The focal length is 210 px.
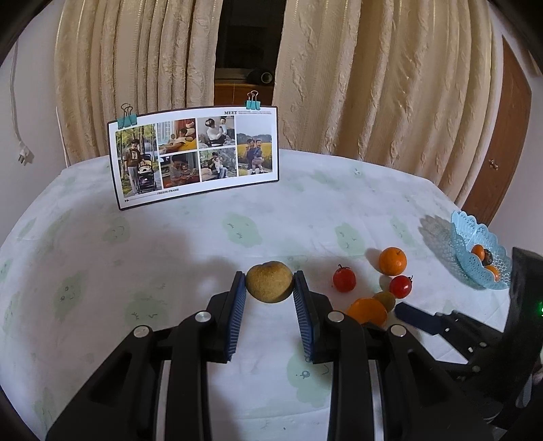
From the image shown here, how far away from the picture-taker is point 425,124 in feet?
2.132

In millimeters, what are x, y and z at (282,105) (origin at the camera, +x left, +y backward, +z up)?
(-43, -605, 387)

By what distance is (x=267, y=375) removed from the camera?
14.0cm

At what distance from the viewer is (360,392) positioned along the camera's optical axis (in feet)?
0.128

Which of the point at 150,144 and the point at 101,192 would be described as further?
the point at 101,192

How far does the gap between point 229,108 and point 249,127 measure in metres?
0.049

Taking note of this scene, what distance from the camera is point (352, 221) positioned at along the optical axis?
325mm

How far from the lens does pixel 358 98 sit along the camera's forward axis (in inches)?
23.04

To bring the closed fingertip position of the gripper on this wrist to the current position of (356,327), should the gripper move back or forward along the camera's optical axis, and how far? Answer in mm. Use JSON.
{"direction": "back", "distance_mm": 63}

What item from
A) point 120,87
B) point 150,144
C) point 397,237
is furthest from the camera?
point 120,87

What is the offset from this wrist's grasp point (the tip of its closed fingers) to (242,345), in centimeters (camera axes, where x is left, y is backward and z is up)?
(2.4, -3.0, -7.2)

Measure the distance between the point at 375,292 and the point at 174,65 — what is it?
26.64 inches

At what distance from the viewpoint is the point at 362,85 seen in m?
0.544

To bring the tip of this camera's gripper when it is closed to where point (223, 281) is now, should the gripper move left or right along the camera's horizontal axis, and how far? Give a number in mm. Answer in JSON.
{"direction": "left", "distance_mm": 49}

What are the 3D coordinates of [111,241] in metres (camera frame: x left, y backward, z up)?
(0.214, -0.225, -0.024)

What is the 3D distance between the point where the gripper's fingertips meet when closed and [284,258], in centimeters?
12.0

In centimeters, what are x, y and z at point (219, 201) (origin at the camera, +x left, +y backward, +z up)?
(7.9, -32.3, 3.5)

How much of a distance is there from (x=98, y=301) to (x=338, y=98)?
0.707 meters

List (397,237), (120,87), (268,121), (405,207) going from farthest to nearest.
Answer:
(120,87) → (405,207) → (268,121) → (397,237)

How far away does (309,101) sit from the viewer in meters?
0.586

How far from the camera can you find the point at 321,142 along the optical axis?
2.080 ft

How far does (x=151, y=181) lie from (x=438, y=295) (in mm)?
468

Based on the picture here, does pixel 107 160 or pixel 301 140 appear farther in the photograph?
pixel 301 140

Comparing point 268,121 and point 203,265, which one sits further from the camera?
point 268,121

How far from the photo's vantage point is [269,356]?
0.506 feet

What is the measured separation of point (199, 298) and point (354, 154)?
693 mm

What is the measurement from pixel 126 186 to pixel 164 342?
29.5cm
